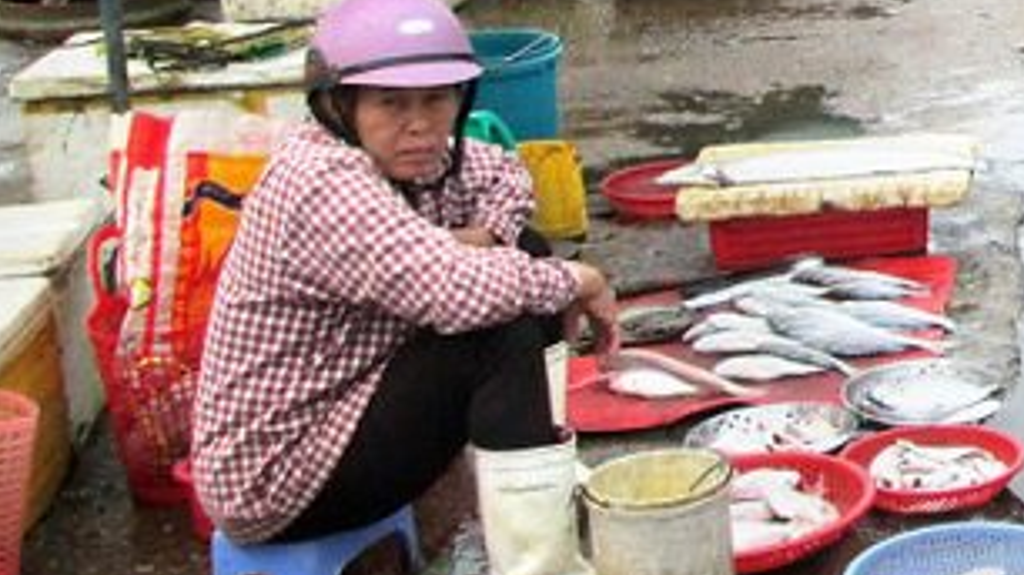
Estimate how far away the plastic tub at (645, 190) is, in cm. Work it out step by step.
Edges: (599, 189), (677, 189)
Physical size ≈ 25.8 cm
Apparent size = 677 - 599 = 78 px
Focal length ≈ 2060 px
Depth = focal length × physical size / apparent size = 2060 × 25.8 / 78 = 681.4 cm
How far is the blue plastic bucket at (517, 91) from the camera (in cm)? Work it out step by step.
Edges: (517, 28), (517, 141)
Physical size ≈ 37.7 cm
Apparent size = 141 - 28 = 113 px
Depth = focal length × physical size / apparent size = 2060 × 37.7 / 113 = 687.3 cm
